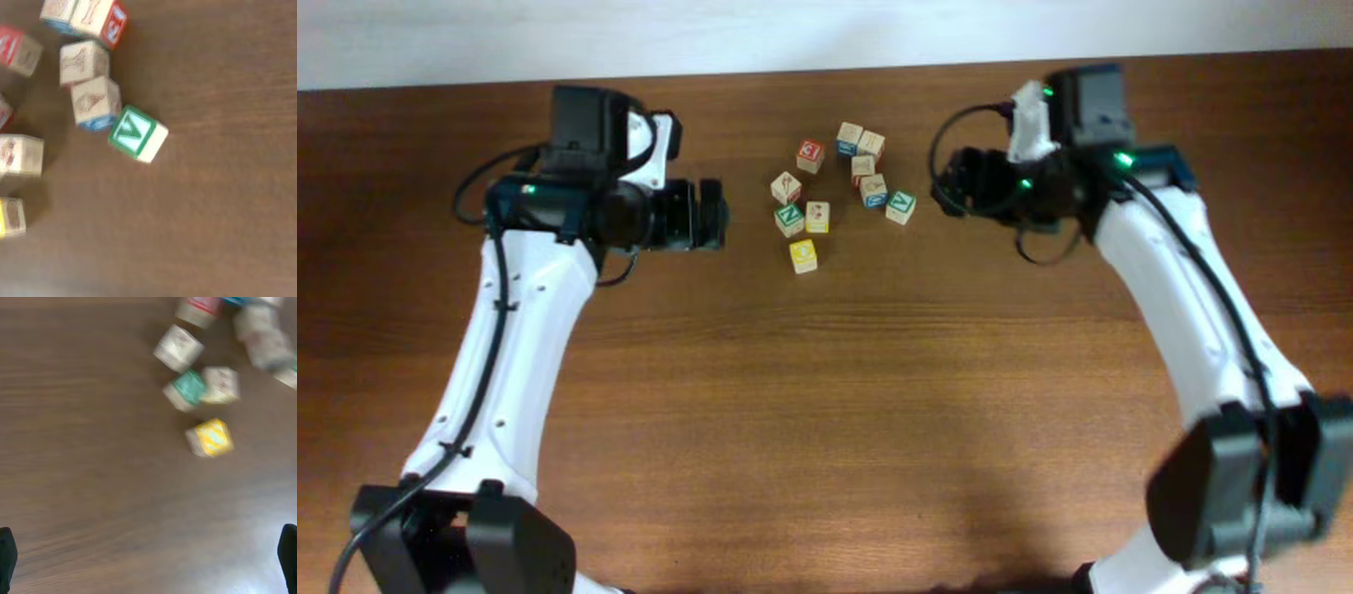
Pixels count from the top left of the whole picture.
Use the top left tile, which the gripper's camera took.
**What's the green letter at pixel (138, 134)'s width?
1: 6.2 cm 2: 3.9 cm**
2

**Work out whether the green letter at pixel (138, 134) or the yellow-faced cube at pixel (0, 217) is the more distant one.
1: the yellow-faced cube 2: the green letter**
1

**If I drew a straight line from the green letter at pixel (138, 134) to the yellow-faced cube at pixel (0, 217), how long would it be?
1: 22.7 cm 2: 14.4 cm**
2

